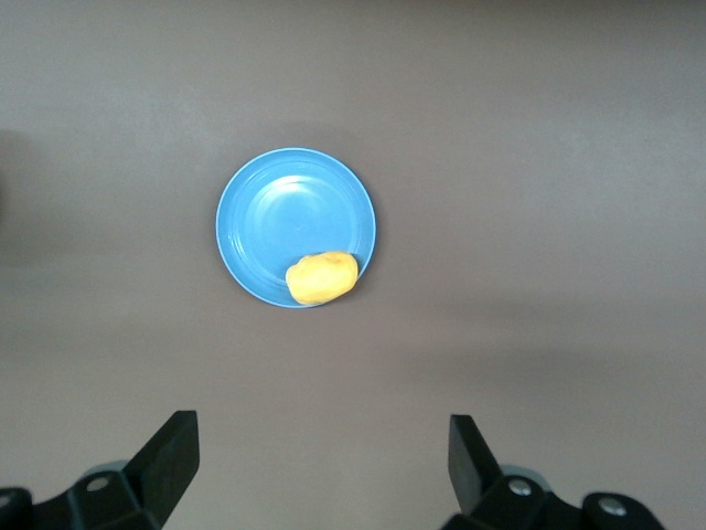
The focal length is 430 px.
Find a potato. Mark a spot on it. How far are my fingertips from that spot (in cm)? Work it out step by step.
Where the fingertips would meet: pixel (327, 422), depth: about 16.4 cm
Potato: pixel (322, 276), depth: about 51.2 cm
Forward = object depth - fingertip depth = 51.2 - 16.4 = 34.8 cm
Right of the fingertips: about -2.9 cm
Down from the fingertips: about -4.8 cm
Distance = sqrt(forward^2 + right^2 + down^2) = sqrt(34.8^2 + (-2.9)^2 + (-4.8)^2) = 35.2 cm
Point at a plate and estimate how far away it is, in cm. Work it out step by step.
Location: (292, 203)
Edges: (226, 266), (362, 184)
Apparent size = sqrt((362 - 226)^2 + (266 - 184)^2) = 159 px
Actual size: about 20.2 cm
Distance from the camera = focal length * actual size / apparent size = 430 * 20.2 / 159 = 54.6 cm
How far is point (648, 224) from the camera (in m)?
0.555
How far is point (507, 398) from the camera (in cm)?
59.1
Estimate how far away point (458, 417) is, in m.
0.142
